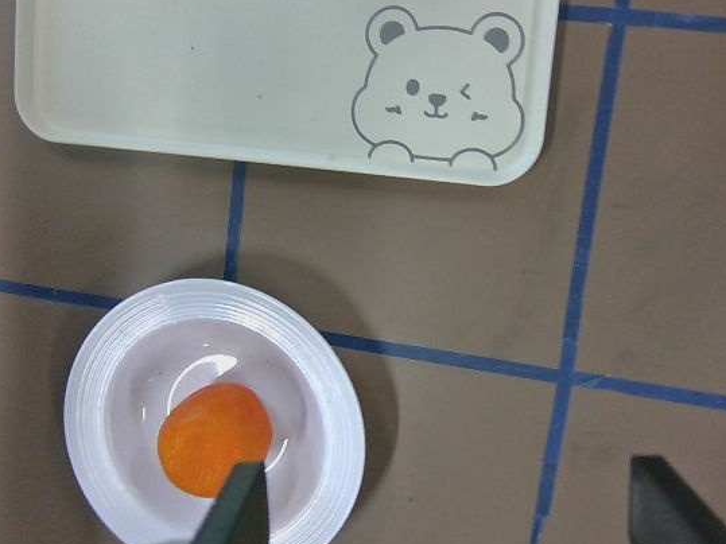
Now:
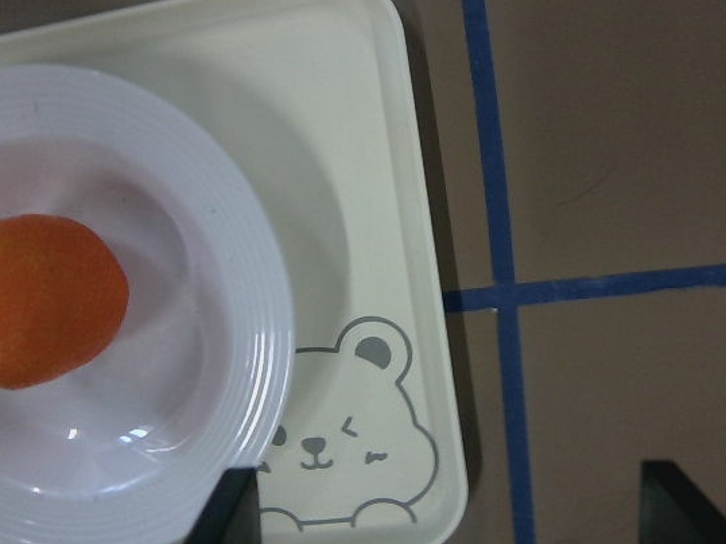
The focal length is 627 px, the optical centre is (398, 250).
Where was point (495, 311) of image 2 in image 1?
[610, 25]
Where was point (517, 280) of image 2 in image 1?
[631, 6]
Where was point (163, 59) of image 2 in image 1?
out of view
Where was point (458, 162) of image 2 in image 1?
out of view
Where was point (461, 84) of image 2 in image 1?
out of view
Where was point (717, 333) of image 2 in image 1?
out of view
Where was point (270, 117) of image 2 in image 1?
out of view
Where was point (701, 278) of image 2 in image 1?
out of view
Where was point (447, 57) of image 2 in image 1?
out of view
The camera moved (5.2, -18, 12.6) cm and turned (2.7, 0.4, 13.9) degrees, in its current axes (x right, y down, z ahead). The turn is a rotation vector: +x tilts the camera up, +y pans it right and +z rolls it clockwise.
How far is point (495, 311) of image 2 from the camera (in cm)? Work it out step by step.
Same point in image 1: (610, 25)
Lens distortion: small
Without the rotation = (610, 25) rotated by (-2.7, -0.4, -13.9) degrees = (546, 15)
Disparity in y = 15 - 311 = -296 px
Pixels from centre = 15 - 250 = -235 px
Depth = (focal length · move down - pixels from centre · move ahead) / disparity = (627 · (-18) - (-235) · 12.6) / (-296) = (-11286 - (-2961)) / (-296) = -8325 / (-296) = 28.1 cm
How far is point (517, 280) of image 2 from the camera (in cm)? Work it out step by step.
Same point in image 1: (631, 6)
Lens distortion: small
Without the rotation = (631, 6) rotated by (-2.7, -0.4, -13.9) degrees = (561, -7)
Disparity in y = -7 - 280 = -287 px
Pixels from centre = -7 - 250 = -257 px
Depth = (focal length · move down - pixels from centre · move ahead) / disparity = (627 · (-18) - (-257) · 12.6) / (-287) = (-11286 - (-3238.2)) / (-287) = -8047.8 / (-287) = 28.0 cm
